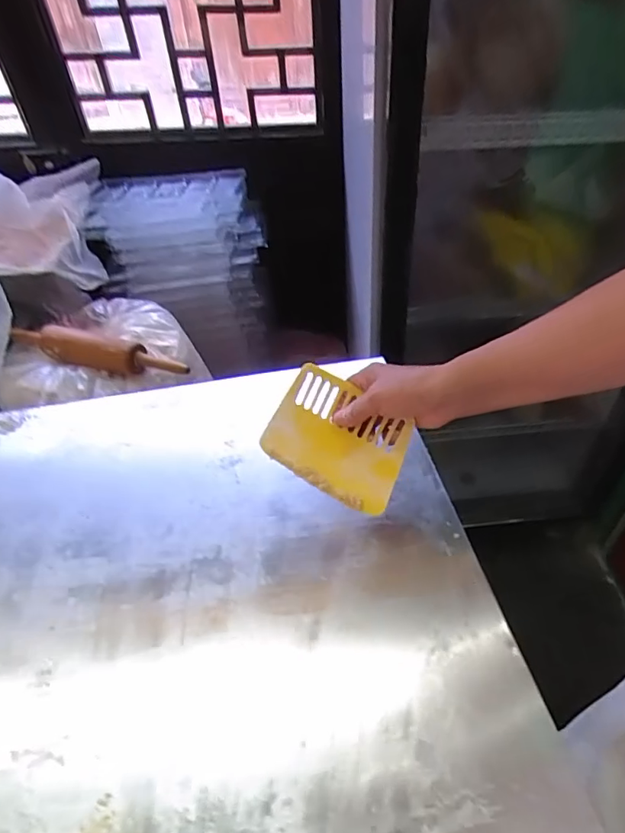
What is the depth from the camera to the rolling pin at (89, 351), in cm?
84.4
